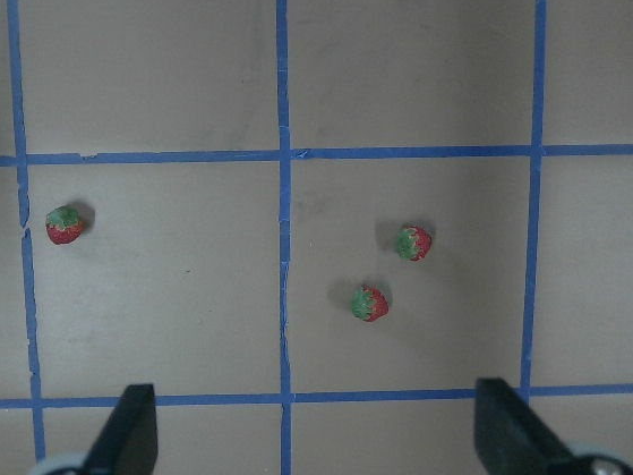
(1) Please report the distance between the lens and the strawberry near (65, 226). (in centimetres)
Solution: About 46.7cm.
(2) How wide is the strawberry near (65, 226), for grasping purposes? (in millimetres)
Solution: About 29mm across.
